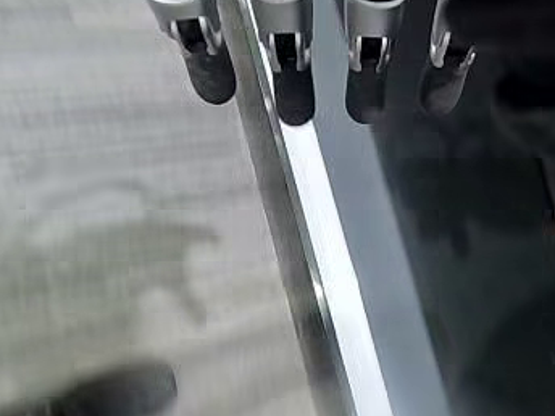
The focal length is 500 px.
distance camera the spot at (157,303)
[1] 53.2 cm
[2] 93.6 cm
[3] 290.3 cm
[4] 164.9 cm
[1]
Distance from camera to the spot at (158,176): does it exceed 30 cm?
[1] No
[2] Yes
[2]
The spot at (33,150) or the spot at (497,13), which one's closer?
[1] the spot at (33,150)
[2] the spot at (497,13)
[2]
